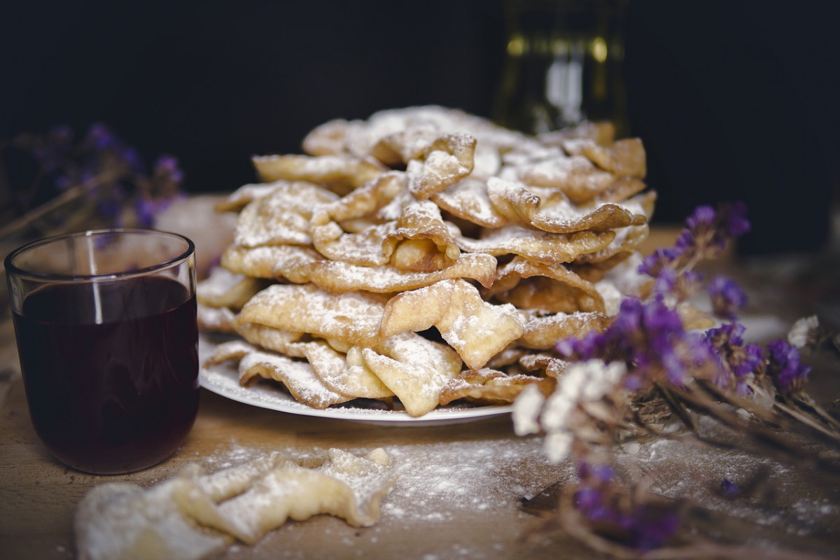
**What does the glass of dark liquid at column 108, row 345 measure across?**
About 76 millimeters.

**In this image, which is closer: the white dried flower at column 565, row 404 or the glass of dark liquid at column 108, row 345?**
The white dried flower is closer to the camera.

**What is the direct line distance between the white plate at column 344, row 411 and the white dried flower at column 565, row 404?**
approx 125 millimeters

